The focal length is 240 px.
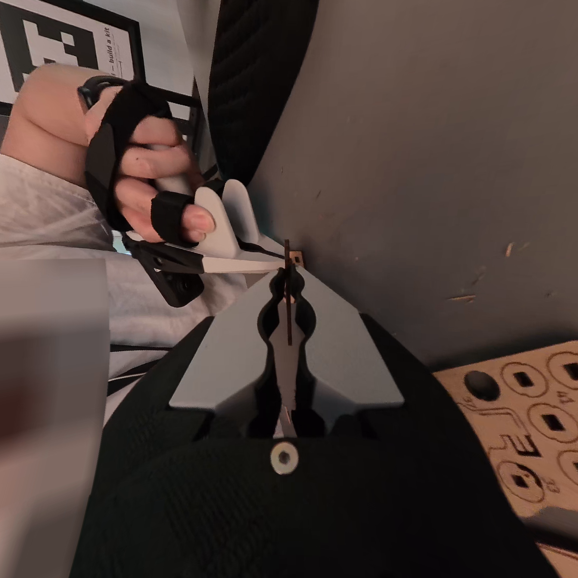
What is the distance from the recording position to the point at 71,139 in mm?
298

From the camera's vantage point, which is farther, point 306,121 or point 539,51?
point 306,121

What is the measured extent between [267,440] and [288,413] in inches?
7.74

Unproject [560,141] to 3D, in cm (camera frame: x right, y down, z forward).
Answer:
(7.4, -4.0, 6.6)

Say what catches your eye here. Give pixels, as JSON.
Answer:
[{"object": "thin flat wooden strip", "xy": [289, 312]}]

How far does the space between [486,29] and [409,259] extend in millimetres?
76

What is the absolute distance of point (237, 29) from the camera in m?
0.182

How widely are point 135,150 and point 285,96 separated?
108 mm

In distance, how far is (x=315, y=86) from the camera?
14.6cm

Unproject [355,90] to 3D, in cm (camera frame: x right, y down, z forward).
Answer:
(3.3, -9.9, 12.1)

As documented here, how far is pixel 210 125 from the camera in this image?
0.268 meters

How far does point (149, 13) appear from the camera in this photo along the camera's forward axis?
152.8cm

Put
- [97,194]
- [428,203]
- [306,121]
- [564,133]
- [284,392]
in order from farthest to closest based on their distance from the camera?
[284,392] → [97,194] → [306,121] → [428,203] → [564,133]

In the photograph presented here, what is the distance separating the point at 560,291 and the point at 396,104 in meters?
0.093

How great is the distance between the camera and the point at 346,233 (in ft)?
0.453

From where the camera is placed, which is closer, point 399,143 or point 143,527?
point 143,527

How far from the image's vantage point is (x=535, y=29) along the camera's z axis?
0.067m

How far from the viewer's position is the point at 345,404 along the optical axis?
0.065 m
